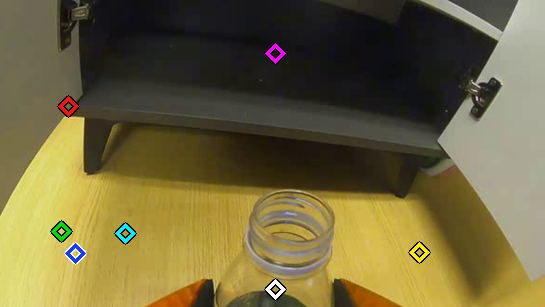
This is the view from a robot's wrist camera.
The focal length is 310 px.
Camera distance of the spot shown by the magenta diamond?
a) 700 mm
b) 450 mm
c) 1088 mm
b)
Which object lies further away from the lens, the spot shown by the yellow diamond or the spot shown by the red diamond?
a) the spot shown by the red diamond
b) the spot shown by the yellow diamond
b)
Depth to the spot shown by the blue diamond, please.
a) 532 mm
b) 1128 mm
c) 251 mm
c)
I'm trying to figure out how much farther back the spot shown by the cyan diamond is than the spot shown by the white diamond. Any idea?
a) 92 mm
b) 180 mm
b)
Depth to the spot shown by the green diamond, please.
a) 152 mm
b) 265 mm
b)
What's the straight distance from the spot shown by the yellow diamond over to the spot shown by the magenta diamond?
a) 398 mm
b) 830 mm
a)
